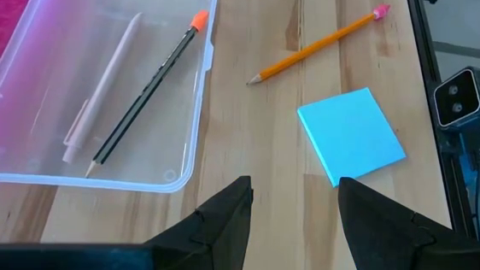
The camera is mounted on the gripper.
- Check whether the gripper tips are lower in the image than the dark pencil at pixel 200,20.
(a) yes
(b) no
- (a)
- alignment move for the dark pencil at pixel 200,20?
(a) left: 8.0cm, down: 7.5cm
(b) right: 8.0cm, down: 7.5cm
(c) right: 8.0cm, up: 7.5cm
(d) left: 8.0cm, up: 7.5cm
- (d)
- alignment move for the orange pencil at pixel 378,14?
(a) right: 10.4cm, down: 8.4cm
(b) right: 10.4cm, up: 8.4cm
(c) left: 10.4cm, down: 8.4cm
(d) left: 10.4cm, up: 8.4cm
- (b)
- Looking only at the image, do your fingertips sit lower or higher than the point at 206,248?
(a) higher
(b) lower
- (a)
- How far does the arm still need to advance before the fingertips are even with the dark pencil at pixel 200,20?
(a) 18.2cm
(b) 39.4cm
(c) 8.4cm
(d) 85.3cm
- (a)
